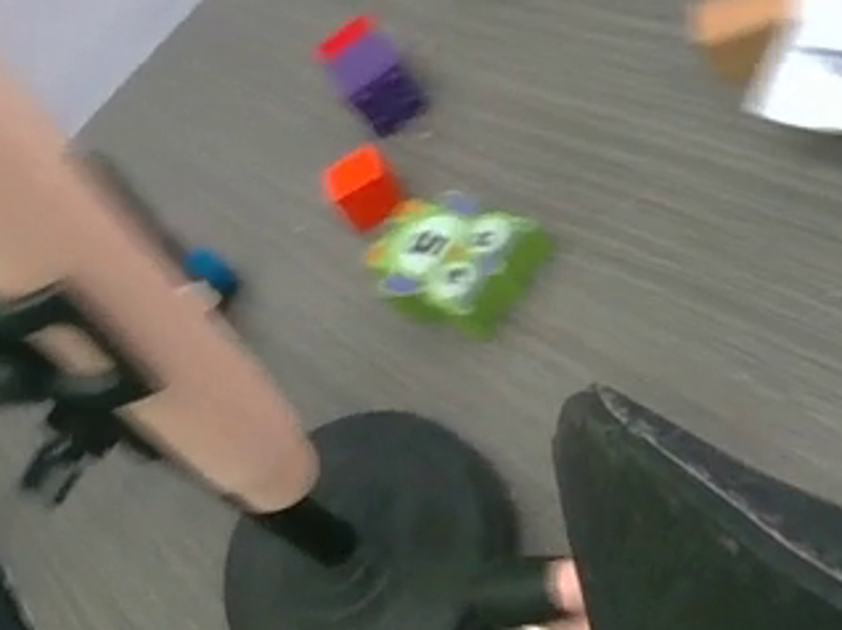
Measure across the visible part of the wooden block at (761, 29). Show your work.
Actual size ≈ 3.4 cm
Endpoints: (705, 50), (794, 18)
Size in pixels = √((794 - 705)² + (50 - 18)²) = 95 px
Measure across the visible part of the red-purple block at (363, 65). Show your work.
Actual size ≈ 6.0 cm
Endpoints: (340, 30), (403, 125)
Size in pixels = √((403 - 340)² + (125 - 30)²) = 114 px
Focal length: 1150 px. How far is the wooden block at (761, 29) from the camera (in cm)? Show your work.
Distance from the camera = focal length · actual size / size in pixels = 1150 · 3.4 / 95 = 41.2 cm
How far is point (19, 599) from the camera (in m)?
0.520
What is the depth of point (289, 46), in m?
0.680
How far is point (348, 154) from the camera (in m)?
0.533
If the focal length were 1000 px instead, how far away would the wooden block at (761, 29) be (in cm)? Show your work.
Distance from the camera = focal length · actual size / size in pixels = 1000 · 3.4 / 95 = 35.8 cm
